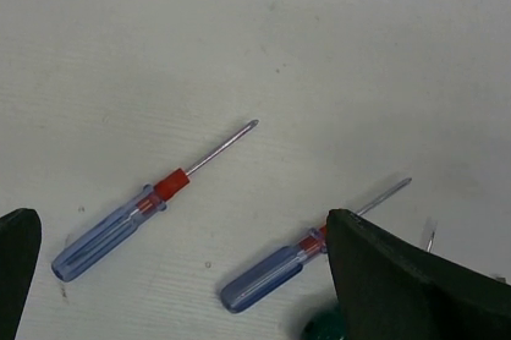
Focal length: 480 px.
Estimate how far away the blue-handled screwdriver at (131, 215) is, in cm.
31.0
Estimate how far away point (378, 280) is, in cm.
10.8
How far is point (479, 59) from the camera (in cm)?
35.9
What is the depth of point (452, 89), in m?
0.35
